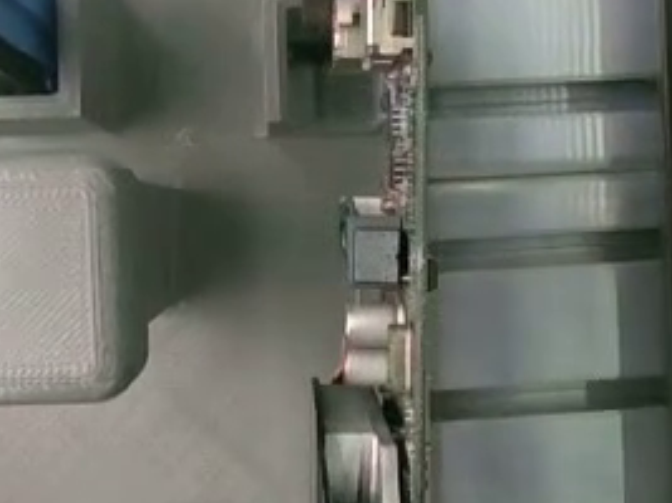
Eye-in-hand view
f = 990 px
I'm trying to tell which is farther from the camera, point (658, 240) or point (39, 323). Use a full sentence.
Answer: Between point (658, 240) and point (39, 323), the greater distance from the camera belongs to point (658, 240).
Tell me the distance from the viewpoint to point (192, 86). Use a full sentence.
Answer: Along the camera's viewing axis, point (192, 86) is 25.4 centimeters out.
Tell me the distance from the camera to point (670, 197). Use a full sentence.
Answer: The picture puts point (670, 197) at a depth of 25.0 centimeters.
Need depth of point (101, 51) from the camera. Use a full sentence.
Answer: The distance from the camera to point (101, 51) is 23.2 centimeters.
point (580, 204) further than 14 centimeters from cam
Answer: yes
